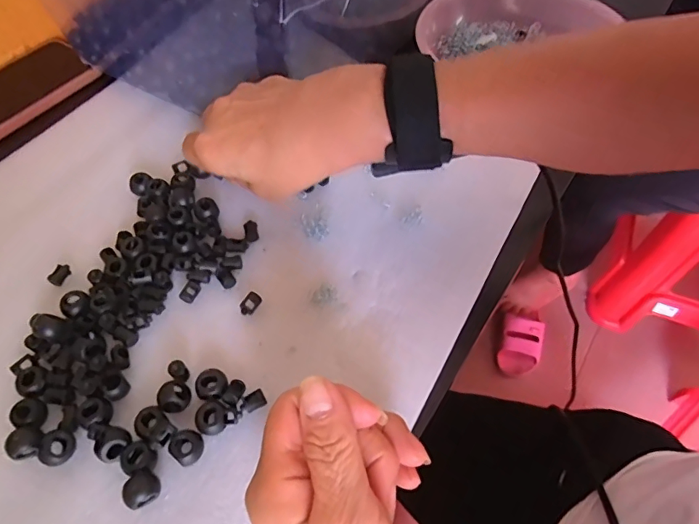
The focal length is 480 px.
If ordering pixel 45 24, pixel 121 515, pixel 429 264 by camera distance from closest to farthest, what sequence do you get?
1. pixel 121 515
2. pixel 429 264
3. pixel 45 24

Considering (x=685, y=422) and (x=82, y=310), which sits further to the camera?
(x=685, y=422)

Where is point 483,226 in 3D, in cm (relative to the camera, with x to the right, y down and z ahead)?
(9.9, -2.6, 35.6)

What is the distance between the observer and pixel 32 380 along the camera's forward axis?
27.4 centimetres

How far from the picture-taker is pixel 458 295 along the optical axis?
0.324 meters

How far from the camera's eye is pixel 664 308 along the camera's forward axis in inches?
41.35

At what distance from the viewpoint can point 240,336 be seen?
0.300 m

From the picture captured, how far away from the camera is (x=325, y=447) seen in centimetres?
19.4

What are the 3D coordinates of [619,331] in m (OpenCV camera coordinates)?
(0.639, 0.164, 1.144)

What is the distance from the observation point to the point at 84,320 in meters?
0.299

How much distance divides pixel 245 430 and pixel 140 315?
3.94 inches

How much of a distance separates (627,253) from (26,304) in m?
1.139

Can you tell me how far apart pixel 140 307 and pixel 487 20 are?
1.433ft

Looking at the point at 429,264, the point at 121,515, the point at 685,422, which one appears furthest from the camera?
the point at 685,422

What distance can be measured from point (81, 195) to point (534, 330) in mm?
987

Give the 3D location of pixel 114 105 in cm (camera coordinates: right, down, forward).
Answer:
(-20.3, -13.6, 41.9)

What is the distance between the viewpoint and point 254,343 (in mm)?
298

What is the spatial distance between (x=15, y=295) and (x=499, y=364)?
0.963 metres

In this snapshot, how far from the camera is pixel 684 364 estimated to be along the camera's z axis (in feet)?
3.615

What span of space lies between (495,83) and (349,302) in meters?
0.157

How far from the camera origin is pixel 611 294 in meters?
1.139

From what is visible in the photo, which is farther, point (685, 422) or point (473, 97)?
point (685, 422)

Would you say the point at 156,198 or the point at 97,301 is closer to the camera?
the point at 97,301
